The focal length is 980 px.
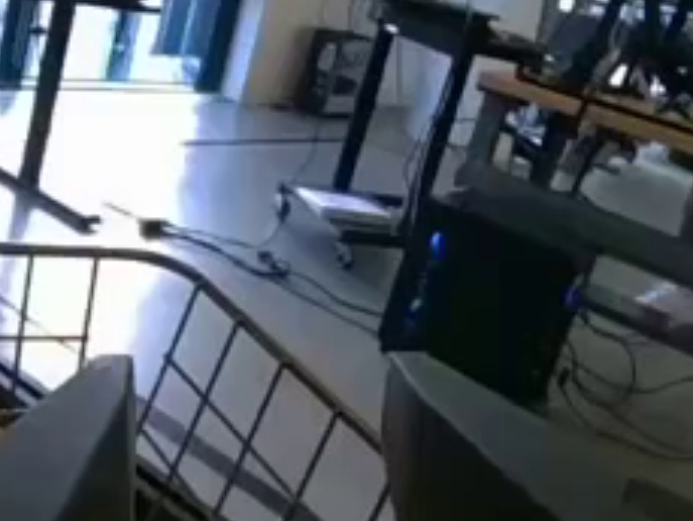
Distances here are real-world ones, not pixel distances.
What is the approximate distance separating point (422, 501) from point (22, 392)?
40.3 centimetres

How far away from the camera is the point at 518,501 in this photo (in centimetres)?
7.7

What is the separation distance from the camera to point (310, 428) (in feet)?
8.211

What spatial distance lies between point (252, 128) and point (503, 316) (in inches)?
116.30

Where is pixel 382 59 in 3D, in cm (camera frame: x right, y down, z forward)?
(13.4, -84.7, 418.0)

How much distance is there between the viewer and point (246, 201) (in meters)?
4.250

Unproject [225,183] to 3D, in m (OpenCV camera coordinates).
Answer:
(-0.568, -0.355, 4.472)

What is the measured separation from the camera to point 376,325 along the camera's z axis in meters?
3.345

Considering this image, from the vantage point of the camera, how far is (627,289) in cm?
334.3

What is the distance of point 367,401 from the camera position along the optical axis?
276.6 cm

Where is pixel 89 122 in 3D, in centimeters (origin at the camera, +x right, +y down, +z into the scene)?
(-129.9, -69.4, 478.2)

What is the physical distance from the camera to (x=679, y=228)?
3.172 metres

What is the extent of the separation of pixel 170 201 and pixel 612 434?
1.910 m

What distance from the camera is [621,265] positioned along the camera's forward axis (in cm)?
327.9

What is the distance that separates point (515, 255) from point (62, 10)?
173.8cm

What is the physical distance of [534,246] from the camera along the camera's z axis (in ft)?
9.516

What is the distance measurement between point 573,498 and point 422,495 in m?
0.023

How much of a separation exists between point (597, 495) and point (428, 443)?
0.068 ft
